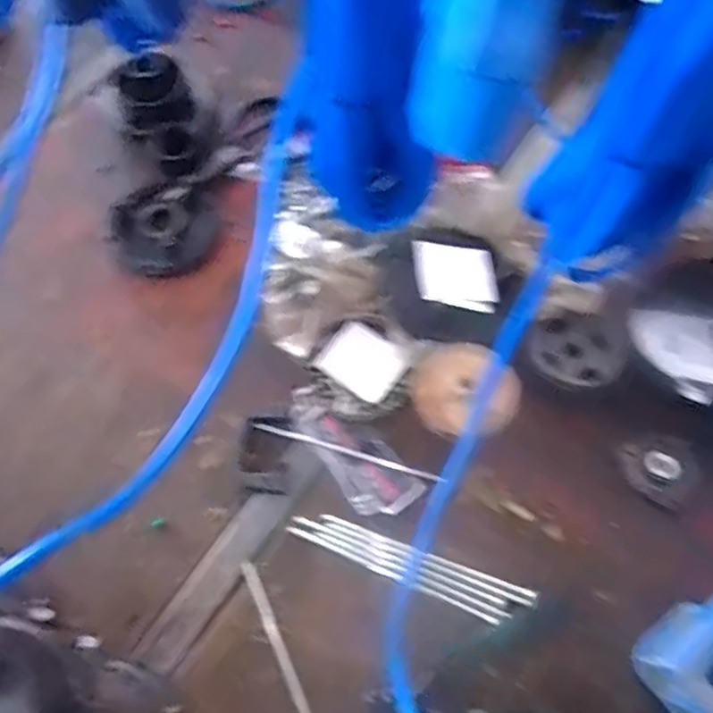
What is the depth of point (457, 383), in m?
0.607
